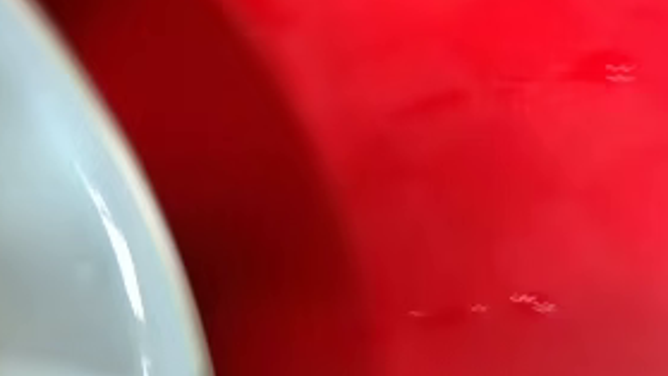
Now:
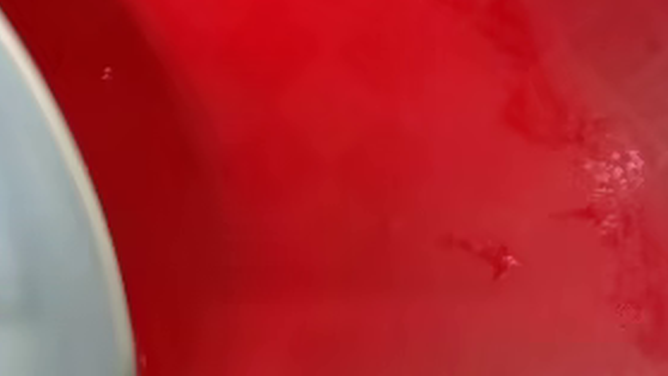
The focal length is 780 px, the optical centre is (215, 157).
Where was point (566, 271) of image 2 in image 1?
out of view
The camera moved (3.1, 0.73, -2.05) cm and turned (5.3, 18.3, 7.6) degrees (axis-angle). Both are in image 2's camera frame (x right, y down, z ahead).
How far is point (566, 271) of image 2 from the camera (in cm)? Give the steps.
In image 1: out of view, so can't triangulate
Depth by eye ≈ 12.5 cm
